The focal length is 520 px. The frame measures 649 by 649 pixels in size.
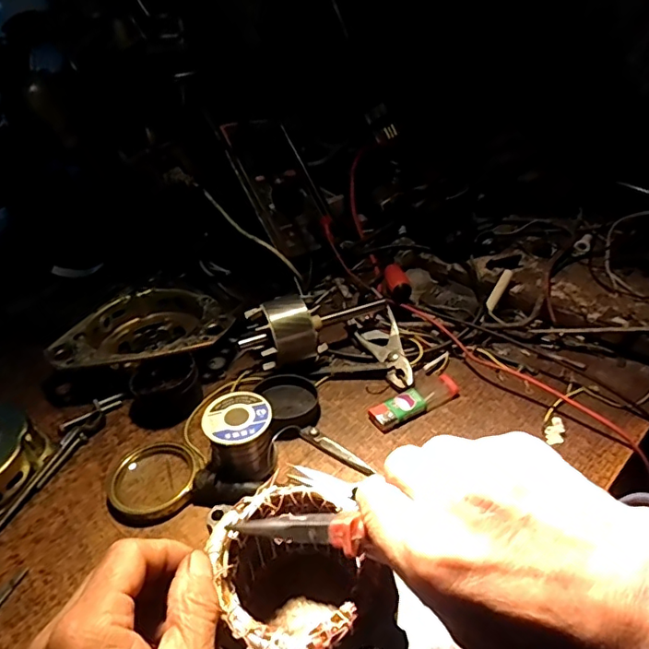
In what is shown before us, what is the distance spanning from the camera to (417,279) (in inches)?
22.95

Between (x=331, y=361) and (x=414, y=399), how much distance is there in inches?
3.81

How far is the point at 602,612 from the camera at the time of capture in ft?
0.59

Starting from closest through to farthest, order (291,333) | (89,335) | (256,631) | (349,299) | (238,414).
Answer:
(256,631) → (238,414) → (291,333) → (89,335) → (349,299)

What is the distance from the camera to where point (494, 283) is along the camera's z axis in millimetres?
550

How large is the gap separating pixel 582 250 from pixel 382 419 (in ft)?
1.03

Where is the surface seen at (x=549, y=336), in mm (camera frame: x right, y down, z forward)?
(220, 12, 507)

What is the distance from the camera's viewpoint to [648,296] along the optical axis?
50.5 cm

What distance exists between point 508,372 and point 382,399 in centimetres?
11.9

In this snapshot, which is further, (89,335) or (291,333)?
(89,335)

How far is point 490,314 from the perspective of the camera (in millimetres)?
533

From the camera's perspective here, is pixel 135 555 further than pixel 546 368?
No

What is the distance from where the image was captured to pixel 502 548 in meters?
0.19

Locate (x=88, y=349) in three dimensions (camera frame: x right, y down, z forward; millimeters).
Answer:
(-220, 24, 481)

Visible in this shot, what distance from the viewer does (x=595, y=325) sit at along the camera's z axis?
0.49m

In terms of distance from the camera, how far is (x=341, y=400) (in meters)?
0.47

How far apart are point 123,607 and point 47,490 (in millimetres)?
218

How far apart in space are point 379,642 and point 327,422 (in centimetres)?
20.6

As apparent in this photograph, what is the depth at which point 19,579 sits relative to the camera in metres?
0.35

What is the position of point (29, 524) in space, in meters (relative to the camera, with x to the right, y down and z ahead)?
(-0.218, 0.147, 0.383)

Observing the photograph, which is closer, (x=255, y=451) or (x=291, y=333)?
(x=255, y=451)

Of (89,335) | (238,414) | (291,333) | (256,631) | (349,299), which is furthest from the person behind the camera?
(349,299)

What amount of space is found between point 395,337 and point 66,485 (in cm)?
30.9
